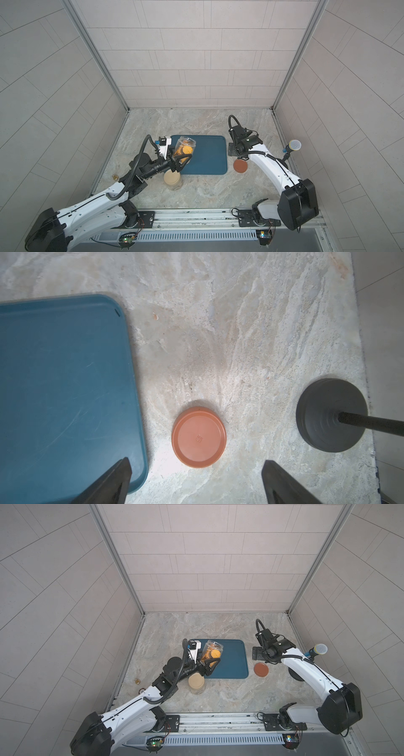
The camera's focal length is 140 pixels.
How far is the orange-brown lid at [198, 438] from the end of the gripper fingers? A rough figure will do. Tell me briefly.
My estimate: 0.11 metres.
